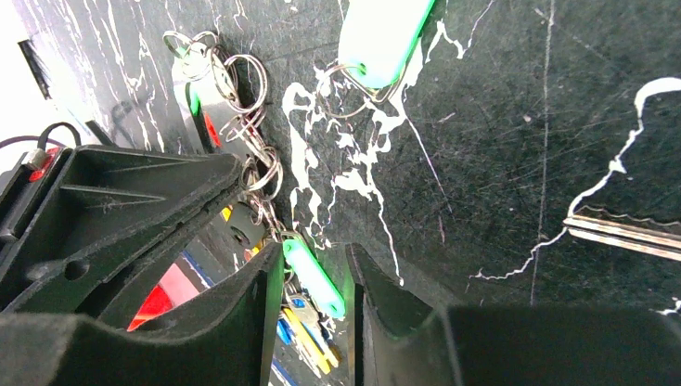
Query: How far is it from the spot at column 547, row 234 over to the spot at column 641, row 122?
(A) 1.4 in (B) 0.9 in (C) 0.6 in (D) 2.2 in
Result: (A)
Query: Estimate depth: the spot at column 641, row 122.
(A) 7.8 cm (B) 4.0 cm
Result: (A)
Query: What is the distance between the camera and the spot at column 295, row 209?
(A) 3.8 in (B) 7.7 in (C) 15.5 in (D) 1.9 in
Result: (B)
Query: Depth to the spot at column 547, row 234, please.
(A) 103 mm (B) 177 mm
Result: (A)
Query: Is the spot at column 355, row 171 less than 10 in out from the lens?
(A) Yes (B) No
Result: (A)
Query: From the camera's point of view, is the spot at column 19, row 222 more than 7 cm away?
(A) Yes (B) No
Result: (A)
